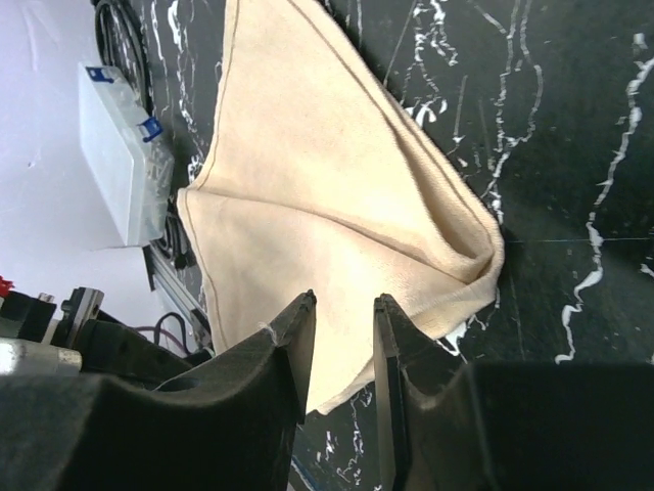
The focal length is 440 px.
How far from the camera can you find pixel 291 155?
0.31 metres

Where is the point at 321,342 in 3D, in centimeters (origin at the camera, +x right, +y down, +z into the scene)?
(-0.3, 6.9, 31.7)

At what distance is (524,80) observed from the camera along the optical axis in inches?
6.42

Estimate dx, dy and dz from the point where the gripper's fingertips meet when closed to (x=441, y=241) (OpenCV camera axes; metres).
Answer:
(0.049, -0.021, 0.057)

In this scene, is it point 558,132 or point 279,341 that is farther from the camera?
point 558,132

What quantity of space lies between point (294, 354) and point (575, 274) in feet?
0.41

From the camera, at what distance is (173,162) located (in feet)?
1.67

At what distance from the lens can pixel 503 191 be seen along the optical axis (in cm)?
18.4

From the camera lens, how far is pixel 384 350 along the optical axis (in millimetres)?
93

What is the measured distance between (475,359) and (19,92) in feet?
2.13

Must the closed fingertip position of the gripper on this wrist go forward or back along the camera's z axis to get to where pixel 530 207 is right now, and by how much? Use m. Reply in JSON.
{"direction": "forward", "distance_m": 0.026}

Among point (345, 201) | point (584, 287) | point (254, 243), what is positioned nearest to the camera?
point (584, 287)

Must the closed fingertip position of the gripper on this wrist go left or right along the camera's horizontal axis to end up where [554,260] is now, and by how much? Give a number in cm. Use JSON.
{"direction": "right", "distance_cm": 8.8}

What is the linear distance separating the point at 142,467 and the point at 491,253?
17.2 centimetres

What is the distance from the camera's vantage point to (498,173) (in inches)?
7.22

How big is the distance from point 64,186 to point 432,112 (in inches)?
24.97

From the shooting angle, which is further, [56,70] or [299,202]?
[56,70]

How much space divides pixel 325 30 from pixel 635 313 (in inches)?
8.02

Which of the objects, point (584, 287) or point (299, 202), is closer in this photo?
point (584, 287)

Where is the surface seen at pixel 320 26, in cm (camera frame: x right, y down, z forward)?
(-0.3, -12.1, 24.6)

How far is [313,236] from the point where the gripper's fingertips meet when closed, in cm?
14.9

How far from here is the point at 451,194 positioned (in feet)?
0.66

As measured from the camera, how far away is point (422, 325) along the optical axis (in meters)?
0.23

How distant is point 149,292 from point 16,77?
0.39 m

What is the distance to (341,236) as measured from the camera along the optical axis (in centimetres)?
27.0

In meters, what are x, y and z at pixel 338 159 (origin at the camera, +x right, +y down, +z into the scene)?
(0.008, -0.052, 0.269)

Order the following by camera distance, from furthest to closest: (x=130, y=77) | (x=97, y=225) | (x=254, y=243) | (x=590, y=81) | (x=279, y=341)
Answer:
(x=97, y=225) > (x=130, y=77) > (x=254, y=243) > (x=590, y=81) > (x=279, y=341)
